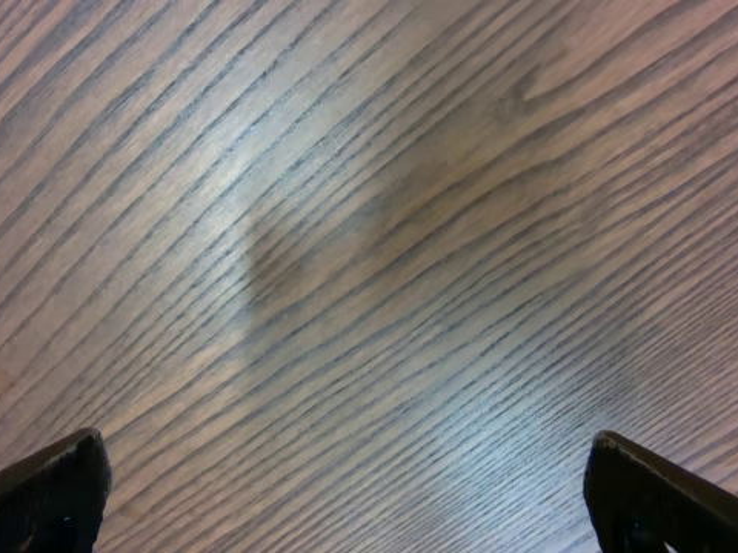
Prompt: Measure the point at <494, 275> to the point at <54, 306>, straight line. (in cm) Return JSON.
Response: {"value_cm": 17.3}

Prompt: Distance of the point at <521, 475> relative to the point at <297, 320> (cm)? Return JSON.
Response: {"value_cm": 11.6}

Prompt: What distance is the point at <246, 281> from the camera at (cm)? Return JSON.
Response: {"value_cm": 19.1}

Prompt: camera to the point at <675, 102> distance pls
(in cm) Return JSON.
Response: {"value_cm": 18.0}

